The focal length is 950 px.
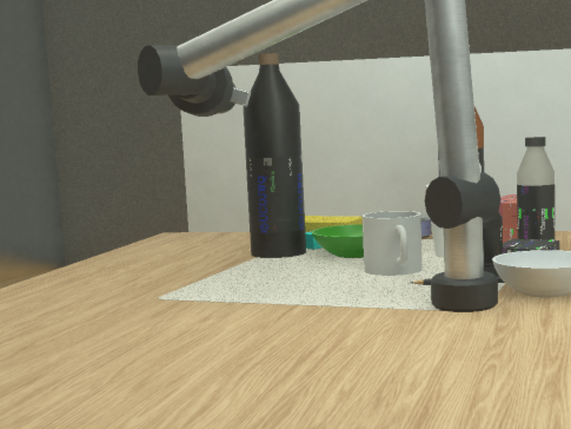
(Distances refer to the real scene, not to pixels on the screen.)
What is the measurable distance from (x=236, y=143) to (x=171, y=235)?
0.251 meters

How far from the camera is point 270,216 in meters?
1.467

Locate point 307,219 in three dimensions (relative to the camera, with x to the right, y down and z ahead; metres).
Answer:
(0.038, 0.009, 1.599)

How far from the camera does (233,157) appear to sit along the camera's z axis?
193.5cm

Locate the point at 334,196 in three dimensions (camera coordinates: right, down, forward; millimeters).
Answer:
(98, -36, 1882)

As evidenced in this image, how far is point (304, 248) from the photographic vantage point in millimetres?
1500

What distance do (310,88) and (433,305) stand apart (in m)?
0.881

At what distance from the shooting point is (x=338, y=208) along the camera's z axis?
6.177 ft

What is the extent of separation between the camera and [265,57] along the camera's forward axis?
1.467 m

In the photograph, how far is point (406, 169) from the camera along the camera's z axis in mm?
1832

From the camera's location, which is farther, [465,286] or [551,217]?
[551,217]

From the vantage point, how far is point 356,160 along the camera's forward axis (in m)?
1.860

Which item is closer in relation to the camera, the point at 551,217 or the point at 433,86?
the point at 433,86

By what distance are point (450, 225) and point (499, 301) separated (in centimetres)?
12.5

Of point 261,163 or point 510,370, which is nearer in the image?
point 510,370

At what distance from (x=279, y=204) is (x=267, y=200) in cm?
1.9

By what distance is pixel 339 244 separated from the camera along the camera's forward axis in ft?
4.627
